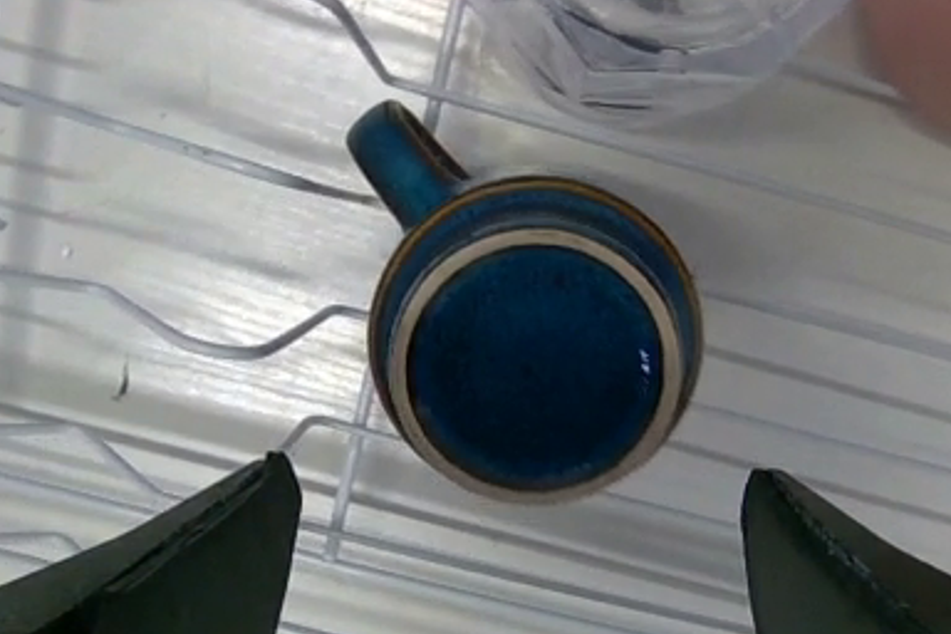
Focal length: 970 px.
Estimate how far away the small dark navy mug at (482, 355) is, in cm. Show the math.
Real span ≈ 5.5 cm
Endpoints: (436, 467), (556, 179)
Span in pixels = √((556 − 436)² + (467 − 179)²) = 312 px
Depth = focal length × real span / span in pixels = 970 × 5.5 / 312 = 17.1 cm
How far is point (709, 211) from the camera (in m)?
0.266
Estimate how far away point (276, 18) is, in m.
0.253
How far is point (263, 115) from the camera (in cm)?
26.0
